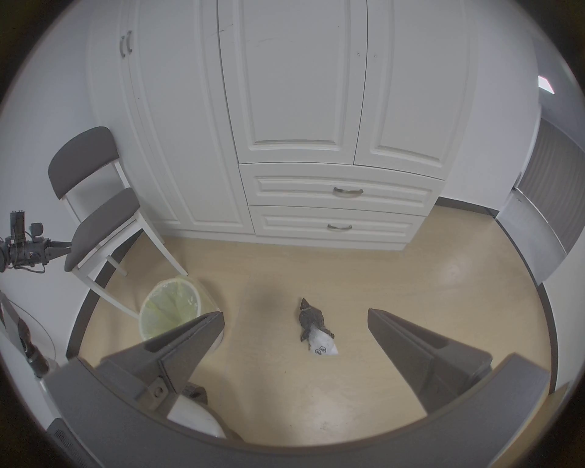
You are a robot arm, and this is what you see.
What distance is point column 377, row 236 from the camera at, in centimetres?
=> 70.8 centimetres
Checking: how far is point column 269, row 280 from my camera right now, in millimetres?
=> 694 millimetres
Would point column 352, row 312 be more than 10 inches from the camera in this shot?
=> Yes
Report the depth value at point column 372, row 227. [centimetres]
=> 66.7 centimetres
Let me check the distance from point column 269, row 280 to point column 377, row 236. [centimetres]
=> 55.0 centimetres
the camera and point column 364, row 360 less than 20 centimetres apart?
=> No
